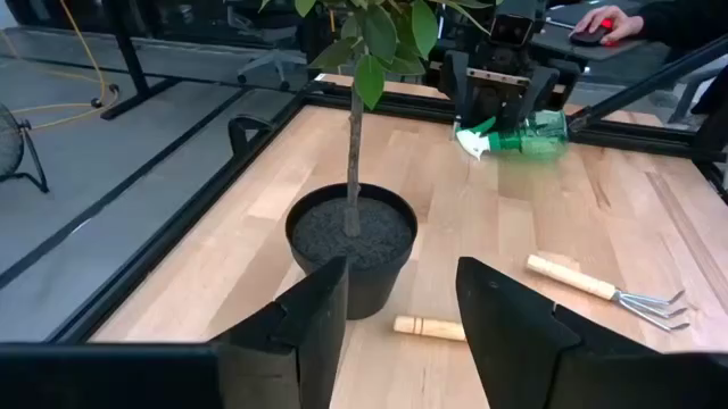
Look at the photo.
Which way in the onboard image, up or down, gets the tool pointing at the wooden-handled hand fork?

down

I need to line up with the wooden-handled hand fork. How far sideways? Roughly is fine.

29 cm to the right

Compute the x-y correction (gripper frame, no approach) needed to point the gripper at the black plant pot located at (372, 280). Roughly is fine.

1 cm to the left, 11 cm down

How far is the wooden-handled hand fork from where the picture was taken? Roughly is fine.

about 40 cm

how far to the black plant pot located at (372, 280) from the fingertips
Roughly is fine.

about 21 cm

